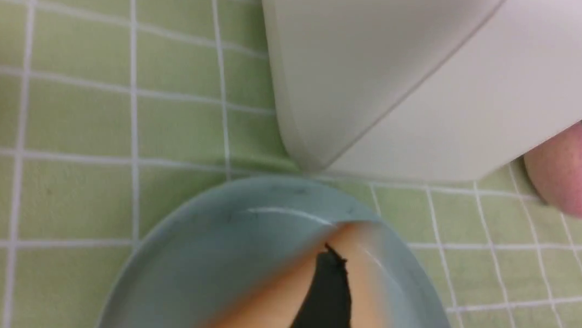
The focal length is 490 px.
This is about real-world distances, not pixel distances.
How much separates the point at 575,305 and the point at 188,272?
0.974 feet

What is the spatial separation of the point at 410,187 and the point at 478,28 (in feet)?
0.550

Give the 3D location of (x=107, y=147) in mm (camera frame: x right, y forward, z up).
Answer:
(-84, 228, 8)

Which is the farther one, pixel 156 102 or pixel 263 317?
pixel 156 102

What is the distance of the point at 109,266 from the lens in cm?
20.8

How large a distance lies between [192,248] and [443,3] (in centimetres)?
14.5

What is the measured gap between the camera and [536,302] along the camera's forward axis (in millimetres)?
341

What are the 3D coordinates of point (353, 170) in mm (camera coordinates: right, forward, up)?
(34, 264, -3)

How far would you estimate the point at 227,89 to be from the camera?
27.5cm

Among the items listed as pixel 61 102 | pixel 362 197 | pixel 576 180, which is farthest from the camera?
pixel 576 180

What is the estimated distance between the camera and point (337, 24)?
0.682 ft

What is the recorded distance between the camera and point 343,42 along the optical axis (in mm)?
205

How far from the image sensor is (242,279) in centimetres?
23.1

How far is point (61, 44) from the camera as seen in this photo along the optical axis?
23.7 centimetres

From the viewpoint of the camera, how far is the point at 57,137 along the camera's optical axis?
219 millimetres

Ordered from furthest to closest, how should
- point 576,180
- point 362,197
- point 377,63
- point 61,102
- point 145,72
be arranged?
point 576,180 → point 362,197 → point 145,72 → point 61,102 → point 377,63

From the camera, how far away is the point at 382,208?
303 mm

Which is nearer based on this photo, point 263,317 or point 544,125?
point 263,317

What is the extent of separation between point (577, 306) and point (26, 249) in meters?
0.364

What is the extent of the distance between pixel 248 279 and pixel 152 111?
0.096 m

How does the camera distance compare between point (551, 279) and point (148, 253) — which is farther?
point (551, 279)

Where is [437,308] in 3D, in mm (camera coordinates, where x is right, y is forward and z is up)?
(82, 275, -81)
